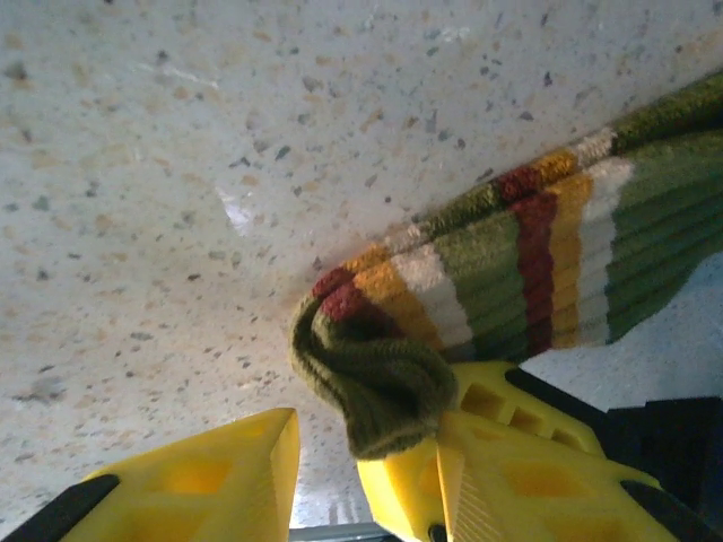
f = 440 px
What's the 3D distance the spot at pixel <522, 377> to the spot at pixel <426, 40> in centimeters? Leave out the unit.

9.3

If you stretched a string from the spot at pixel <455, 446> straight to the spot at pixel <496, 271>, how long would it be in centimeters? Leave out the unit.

4.3

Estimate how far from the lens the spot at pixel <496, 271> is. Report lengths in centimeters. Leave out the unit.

10.3

